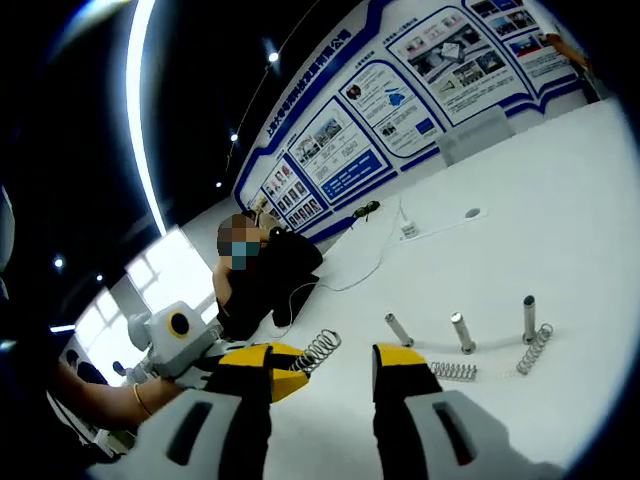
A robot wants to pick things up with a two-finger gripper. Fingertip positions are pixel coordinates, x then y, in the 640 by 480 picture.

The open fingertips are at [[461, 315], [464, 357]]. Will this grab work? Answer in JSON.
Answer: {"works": true}

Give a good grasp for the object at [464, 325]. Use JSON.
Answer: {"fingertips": [[456, 349], [468, 322]]}

